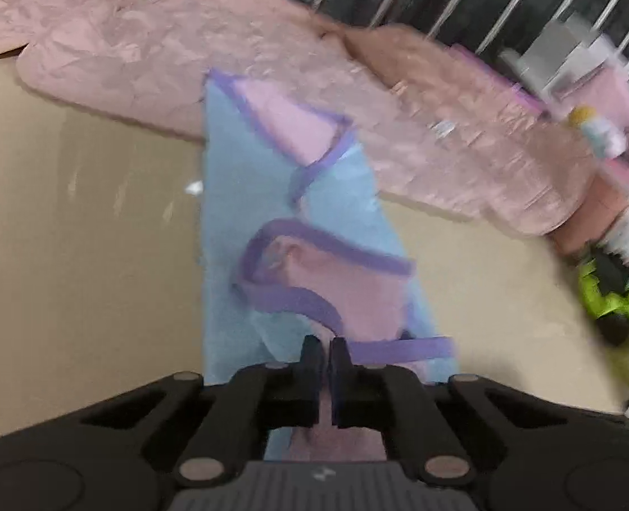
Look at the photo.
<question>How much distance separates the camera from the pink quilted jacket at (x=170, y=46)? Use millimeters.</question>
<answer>It's 393 mm away.</answer>
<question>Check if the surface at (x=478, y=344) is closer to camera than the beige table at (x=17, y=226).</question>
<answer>No.</answer>
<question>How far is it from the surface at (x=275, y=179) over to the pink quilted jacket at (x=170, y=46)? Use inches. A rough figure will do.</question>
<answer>My estimate is 9 in.</answer>
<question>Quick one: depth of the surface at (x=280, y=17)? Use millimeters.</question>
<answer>696 mm or so.</answer>
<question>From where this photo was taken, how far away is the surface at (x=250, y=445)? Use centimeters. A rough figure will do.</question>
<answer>Somewhere near 7 cm.</answer>
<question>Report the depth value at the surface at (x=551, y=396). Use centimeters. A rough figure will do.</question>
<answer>It's 29 cm away.</answer>
